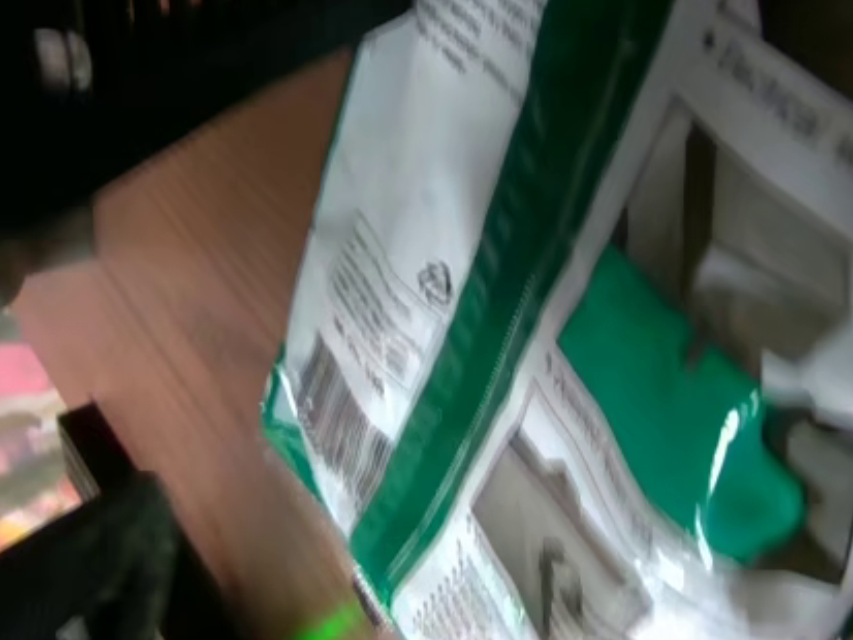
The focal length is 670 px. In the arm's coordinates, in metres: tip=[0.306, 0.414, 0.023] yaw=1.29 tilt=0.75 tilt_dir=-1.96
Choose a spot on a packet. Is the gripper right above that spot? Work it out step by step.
Packet: pixel (661, 288)
Where the gripper would land: (614, 424)
Offset right in the picture ≈ 0.011 m
Offset up in the picture ≈ 0.031 m
Picture right, in the arm's axes = (cos(yaw), sin(yaw)) = (cos(1.29), sin(1.29)) = (0.277, 0.961)
Picture up, in the arm's axes = (-sin(yaw), cos(yaw)) = (-0.961, 0.277)
Move = offset right · picture right + offset up · picture up = 0.011 · (0.277, 0.961) + 0.031 · (-0.961, 0.277) = (-0.027, 0.019) m
Target = tip + move = (0.306, 0.414) + (-0.027, 0.019) = (0.279, 0.433) m
Length of the move = √((-0.027)² + 0.019²) = 0.033 m
Lined up (within 0.02 m)? 0.033 ≥ 0.02, so no
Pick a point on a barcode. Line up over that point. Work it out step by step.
Barcode: pixel (350, 442)
Where the gripper would land: (614, 424)
Offset right in the picture ≈ -0.056 m
Offset up in the picture ≈ -0.021 m
Picture right, in the arm's axes = (cos(yaw), sin(yaw)) = (cos(1.29), sin(1.29)) = (0.277, 0.961)
Picture up, in the arm's axes = (-sin(yaw), cos(yaw)) = (-0.961, 0.277)
Move = offset right · picture right + offset up · picture up = -0.056 · (0.277, 0.961) + (-0.021) · (-0.961, 0.277) = (0.005, -0.060) m
Target = tip + move = (0.306, 0.414) + (0.005, -0.060) = (0.311, 0.354) m
Length of the move = √(0.005² + (-0.060)²) = 0.060 m
Lined up before the move (within 0.02 m)? 0.060 ≥ 0.02, so no
